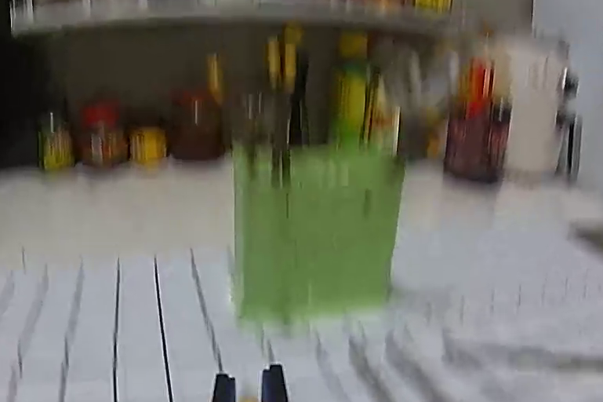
Does a 20 centimetres opening suffice to grasp the green slotted basket located at (316, 240) across its width?
Yes
How far does the green slotted basket located at (316, 240) lie from the point of view of this shot? [centimetres] Leave out the unit.
38.8
